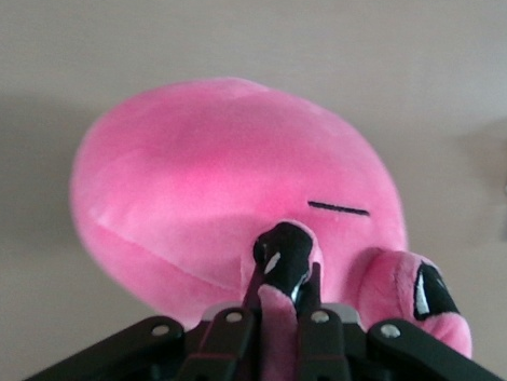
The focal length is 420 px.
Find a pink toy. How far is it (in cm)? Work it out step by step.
Location: (193, 166)
Edge pixels: (72, 188), (402, 222)
Apparent size = √((402 − 72)² + (222 − 188)²) = 332 px
True size ≈ 15.2 cm
Distance from the camera = focal length × true size ÷ apparent size = 420 × 15.2 ÷ 332 = 19.2 cm
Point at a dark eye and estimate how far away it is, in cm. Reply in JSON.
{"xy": [313, 203], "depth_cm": 17.7}
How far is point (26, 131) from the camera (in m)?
0.443
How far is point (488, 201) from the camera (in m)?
0.872
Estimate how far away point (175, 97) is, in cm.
21.5
